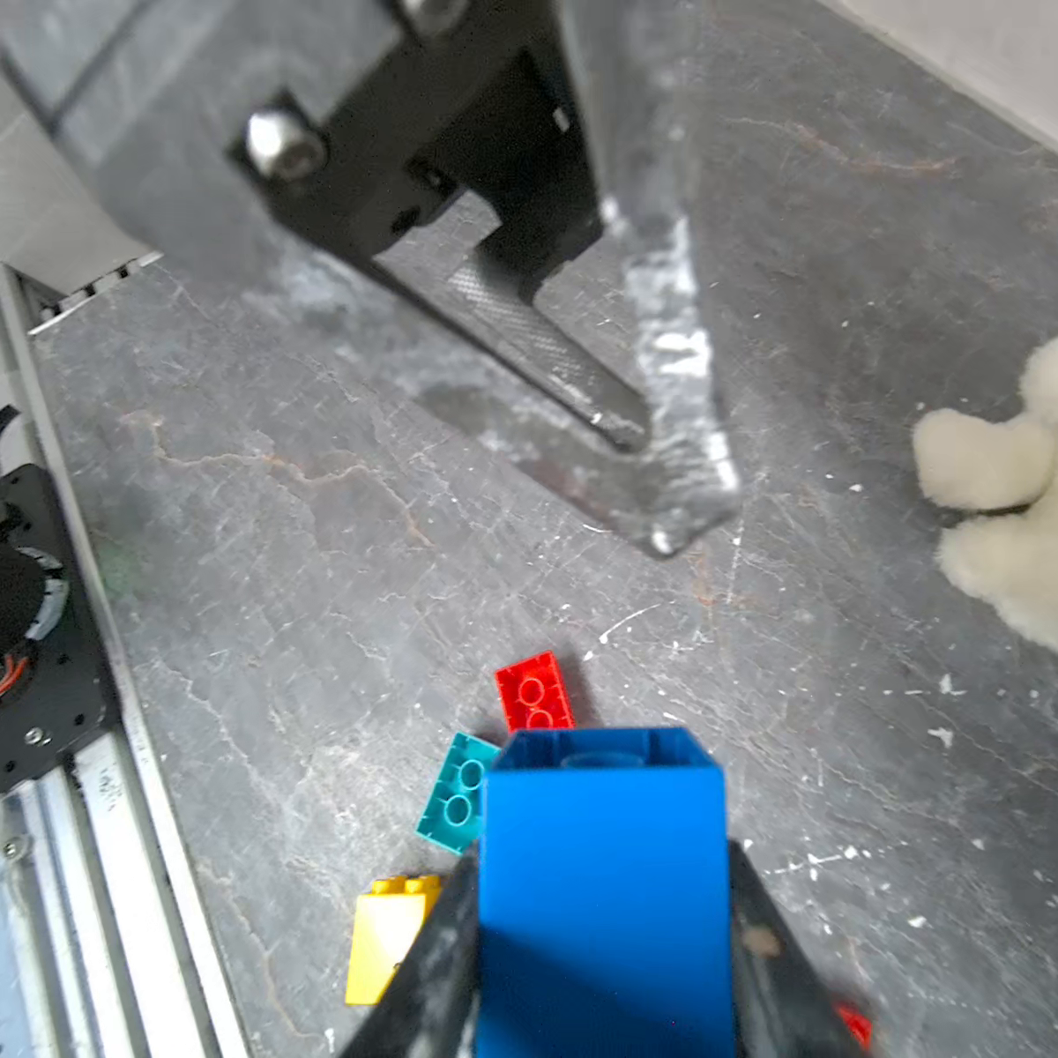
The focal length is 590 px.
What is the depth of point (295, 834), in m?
0.309
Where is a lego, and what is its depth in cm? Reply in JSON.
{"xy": [448, 824], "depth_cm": 28.4}
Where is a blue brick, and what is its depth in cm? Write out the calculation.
Location: (607, 964)
Opposite edges: (479, 893), (728, 893)
Apparent span = 728 - 479 = 249 px
Real span ≈ 3.2 cm
Depth = focal length · real span / apparent span = 590 · 3.2 / 249 = 7.6 cm
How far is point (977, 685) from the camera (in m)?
0.305
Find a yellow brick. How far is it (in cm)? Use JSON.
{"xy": [395, 905], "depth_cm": 26.1}
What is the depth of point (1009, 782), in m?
0.288
